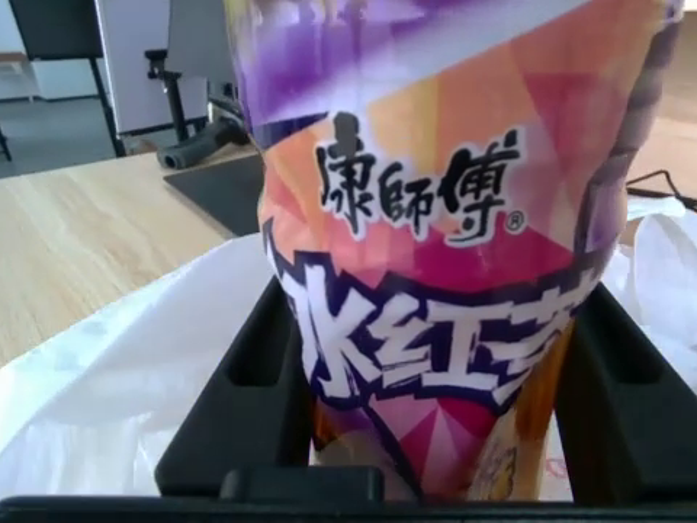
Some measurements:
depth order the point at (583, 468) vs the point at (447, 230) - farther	the point at (583, 468)
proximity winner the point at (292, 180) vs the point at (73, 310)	the point at (292, 180)
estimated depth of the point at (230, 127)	26.4 inches
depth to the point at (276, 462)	2.7 inches
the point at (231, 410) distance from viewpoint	3.0 inches
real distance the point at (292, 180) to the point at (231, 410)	1.5 inches
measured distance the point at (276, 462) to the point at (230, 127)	25.9 inches
